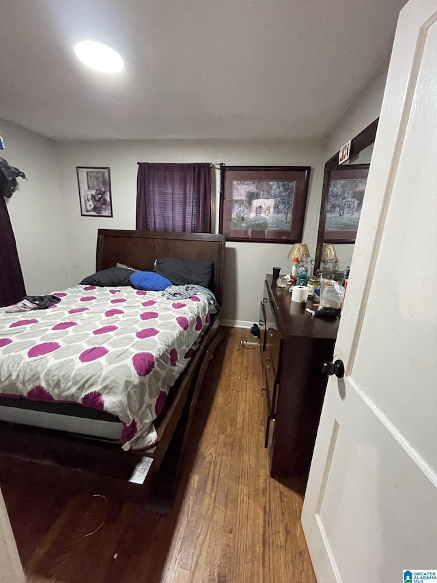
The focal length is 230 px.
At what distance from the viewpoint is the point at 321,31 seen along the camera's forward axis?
1.21 m

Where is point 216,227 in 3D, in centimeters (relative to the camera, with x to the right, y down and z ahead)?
(-2, -83, 304)

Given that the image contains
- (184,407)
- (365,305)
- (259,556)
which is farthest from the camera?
(184,407)

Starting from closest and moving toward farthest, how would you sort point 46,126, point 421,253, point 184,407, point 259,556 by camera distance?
point 421,253
point 259,556
point 184,407
point 46,126

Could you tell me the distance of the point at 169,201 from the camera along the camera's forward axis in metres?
2.99

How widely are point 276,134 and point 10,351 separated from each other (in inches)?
117

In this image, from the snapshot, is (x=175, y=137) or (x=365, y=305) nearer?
(x=365, y=305)

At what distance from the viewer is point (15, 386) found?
1.11 m

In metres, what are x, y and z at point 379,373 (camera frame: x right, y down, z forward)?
(0.44, 0.22, 0.64)

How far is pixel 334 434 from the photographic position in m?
0.88

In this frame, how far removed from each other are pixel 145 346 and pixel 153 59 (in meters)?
1.75

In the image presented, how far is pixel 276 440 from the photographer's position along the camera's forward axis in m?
1.30

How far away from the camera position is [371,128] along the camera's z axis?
1.46 metres

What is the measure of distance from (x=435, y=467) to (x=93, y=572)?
1.33 m

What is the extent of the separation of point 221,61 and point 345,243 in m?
1.49

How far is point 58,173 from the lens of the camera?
10.6 feet

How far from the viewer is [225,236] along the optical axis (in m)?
2.91

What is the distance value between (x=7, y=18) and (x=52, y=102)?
0.97 m

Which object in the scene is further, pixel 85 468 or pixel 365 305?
pixel 85 468

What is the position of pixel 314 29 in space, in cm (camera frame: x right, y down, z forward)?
(49, -134, 120)

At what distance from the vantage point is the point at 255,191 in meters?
2.83

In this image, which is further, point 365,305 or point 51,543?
point 51,543

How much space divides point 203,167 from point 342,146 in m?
1.51
